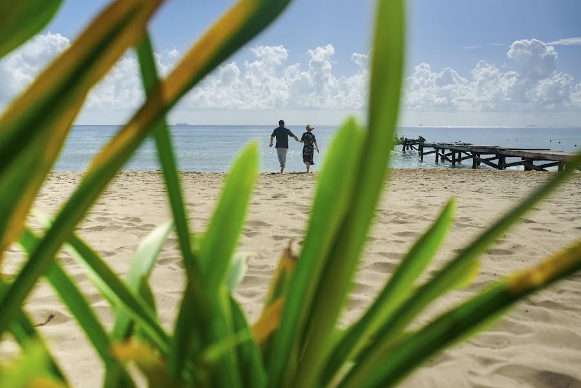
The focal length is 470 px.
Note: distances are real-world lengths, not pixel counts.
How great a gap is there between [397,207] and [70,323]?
13.4ft

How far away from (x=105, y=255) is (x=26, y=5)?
11.1 feet

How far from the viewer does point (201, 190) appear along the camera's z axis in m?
7.99

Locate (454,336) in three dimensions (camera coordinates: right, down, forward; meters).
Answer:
(0.15, 0.13, 0.42)

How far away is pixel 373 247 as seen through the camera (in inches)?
143

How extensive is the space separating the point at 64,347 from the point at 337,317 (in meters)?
1.95

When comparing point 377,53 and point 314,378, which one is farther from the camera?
point 314,378

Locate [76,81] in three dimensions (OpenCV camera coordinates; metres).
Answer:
(-0.12, -0.06, 0.27)

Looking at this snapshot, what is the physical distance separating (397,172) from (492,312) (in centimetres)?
1117

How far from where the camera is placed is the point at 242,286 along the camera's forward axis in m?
2.71

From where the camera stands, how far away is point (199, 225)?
454cm

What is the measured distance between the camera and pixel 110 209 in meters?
5.38

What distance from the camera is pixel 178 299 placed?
247 centimetres

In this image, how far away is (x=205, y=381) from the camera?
462 millimetres

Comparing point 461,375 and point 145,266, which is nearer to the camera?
point 145,266

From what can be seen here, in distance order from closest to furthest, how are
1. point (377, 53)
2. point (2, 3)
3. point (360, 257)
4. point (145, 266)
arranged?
point (2, 3), point (377, 53), point (360, 257), point (145, 266)

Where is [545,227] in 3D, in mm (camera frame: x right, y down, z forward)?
(2389, 311, 4355)

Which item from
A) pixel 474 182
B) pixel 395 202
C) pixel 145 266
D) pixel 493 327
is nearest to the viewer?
pixel 145 266

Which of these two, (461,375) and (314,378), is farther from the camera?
(461,375)

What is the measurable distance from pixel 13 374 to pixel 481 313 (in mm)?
352

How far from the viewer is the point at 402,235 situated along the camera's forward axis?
13.4 ft

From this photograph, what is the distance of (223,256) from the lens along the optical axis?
498 millimetres

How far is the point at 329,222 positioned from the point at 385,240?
3.59m
